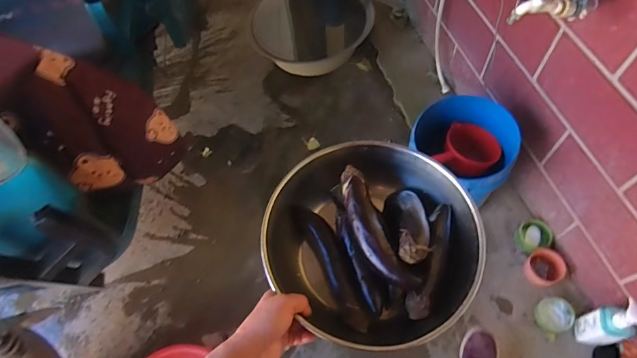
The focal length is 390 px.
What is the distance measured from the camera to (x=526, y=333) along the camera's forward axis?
1.267 m

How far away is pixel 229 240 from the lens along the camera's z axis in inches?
62.35

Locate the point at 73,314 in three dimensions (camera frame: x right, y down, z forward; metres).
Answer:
(-0.924, 0.511, 1.462)

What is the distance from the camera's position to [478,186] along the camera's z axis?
1143 millimetres

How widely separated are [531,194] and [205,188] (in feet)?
4.182

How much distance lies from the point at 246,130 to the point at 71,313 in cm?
100.3

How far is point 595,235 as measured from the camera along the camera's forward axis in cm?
116.6

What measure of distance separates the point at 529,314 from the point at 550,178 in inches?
17.56

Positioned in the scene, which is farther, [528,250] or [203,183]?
[203,183]

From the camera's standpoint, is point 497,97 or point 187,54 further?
point 187,54

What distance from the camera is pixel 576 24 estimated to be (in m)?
1.007

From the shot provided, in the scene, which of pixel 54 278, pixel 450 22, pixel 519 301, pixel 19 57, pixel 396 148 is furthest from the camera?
pixel 450 22

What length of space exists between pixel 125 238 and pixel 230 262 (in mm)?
412

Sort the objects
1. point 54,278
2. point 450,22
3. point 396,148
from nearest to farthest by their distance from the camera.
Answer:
point 396,148
point 54,278
point 450,22

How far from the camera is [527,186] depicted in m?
1.418

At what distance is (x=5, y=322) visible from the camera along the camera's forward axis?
111.1 centimetres

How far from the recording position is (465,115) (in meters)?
1.261

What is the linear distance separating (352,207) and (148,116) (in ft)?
2.673

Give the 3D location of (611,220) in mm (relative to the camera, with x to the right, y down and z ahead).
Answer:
(798, 112, 1081)

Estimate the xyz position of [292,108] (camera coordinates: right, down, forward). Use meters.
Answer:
(-0.127, -0.347, 1.931)

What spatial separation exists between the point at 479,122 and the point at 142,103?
1025 mm

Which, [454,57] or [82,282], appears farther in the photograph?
[454,57]

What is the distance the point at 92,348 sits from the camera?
1.425m
